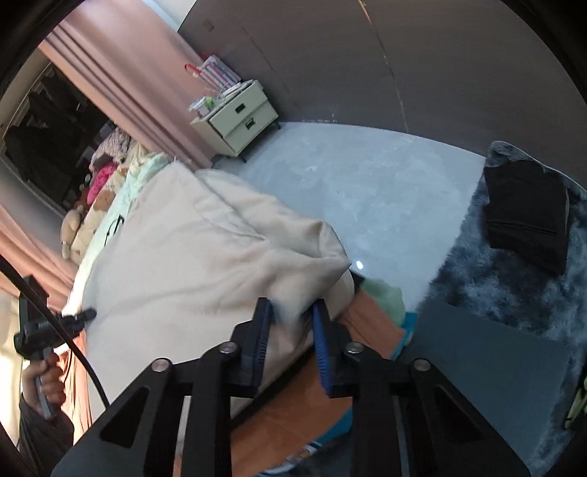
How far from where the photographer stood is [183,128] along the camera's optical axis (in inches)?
56.86

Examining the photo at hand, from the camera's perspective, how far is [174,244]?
0.562 feet

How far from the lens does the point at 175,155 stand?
1.478 m

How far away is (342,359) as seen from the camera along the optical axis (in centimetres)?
7.3

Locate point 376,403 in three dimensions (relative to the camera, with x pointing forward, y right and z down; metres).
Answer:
(0.050, 0.024, 0.043)

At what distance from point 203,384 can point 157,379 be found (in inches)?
0.69

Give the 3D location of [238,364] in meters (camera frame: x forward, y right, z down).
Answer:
(0.071, -0.018, 0.041)

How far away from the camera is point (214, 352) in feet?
0.233

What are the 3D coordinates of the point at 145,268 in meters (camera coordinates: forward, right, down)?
(0.175, -0.130, 0.018)

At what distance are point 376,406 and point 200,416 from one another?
47 millimetres

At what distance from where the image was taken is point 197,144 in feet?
5.122

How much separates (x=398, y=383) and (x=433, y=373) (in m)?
0.013

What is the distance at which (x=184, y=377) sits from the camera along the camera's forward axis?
63mm

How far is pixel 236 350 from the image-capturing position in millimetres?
74

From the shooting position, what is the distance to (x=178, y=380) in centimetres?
6.1

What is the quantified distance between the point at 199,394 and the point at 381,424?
0.165 feet
